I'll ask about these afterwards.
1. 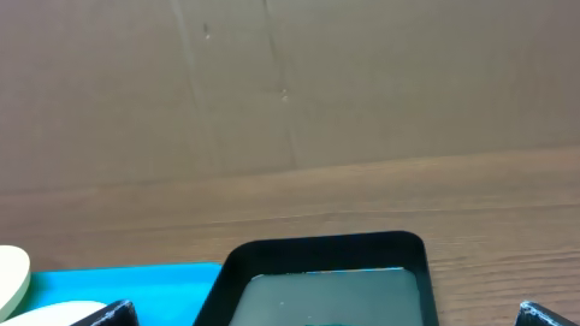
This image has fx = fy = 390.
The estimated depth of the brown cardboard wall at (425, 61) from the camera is 55.3 centimetres.
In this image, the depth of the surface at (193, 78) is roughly 63.8 centimetres.
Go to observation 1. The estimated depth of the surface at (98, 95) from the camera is 68.4 centimetres.
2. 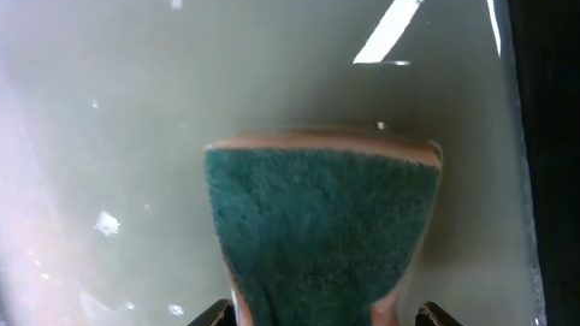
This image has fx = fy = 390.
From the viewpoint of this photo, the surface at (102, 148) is 12.0 centimetres away.
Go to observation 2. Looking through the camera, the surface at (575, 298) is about 8.9 centimetres away.
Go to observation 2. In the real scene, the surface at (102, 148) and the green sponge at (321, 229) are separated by 7.4 centimetres, point to point.
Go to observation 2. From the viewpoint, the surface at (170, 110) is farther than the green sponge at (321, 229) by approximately 3.0 centimetres.
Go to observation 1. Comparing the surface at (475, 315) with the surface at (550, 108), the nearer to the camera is the surface at (475, 315).
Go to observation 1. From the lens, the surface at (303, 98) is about 61.1 centimetres away.
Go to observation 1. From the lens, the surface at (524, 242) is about 37.2 centimetres away.
